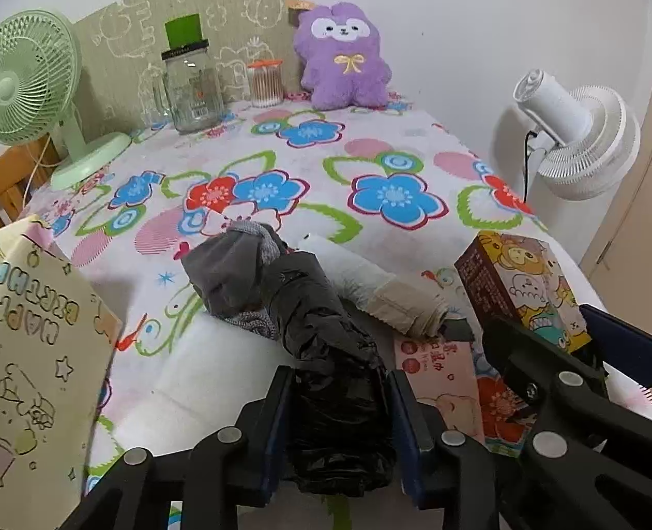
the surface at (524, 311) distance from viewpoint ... 93 mm
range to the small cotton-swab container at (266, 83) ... 449 mm
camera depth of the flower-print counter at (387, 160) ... 307 mm
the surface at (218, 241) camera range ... 173 mm
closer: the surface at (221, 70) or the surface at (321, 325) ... the surface at (321, 325)
